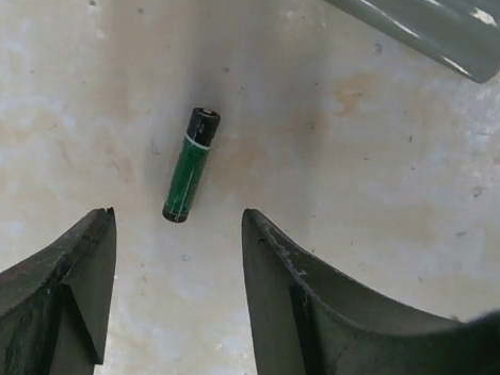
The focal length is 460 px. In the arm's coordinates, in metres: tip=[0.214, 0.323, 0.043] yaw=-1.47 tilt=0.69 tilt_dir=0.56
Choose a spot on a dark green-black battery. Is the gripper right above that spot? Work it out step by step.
Dark green-black battery: pixel (205, 118)
Going straight down, the gripper lands at: (196, 196)
Offset right in the picture ≈ 0.004 m
Offset up in the picture ≈ 0.029 m
Picture right, in the arm's axes = (cos(yaw), sin(yaw)) = (cos(-1.47), sin(-1.47)) = (0.101, -0.995)
Picture up, in the arm's axes = (-sin(yaw), cos(yaw)) = (0.995, 0.101)
Move = offset right · picture right + offset up · picture up = 0.004 · (0.101, -0.995) + 0.029 · (0.995, 0.101) = (0.029, -0.001) m
Target = tip + move = (0.214, 0.323) + (0.029, -0.001) = (0.243, 0.322) m
Distance to move = √(0.029² + (-0.001)²) = 0.029 m
Lined up (within 0.02 m)? 0.029 ≥ 0.02, so no
